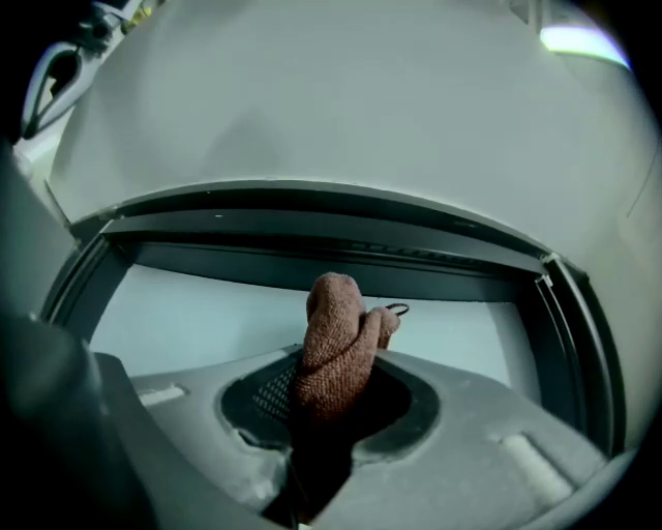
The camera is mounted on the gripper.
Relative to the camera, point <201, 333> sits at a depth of 5.2 in.
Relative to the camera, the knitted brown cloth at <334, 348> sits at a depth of 3.0 in.
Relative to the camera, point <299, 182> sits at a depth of 6.6 in.
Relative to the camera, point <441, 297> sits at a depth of 7.2 in.
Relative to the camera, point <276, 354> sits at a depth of 3.2 in.
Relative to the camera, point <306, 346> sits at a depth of 3.2 in.
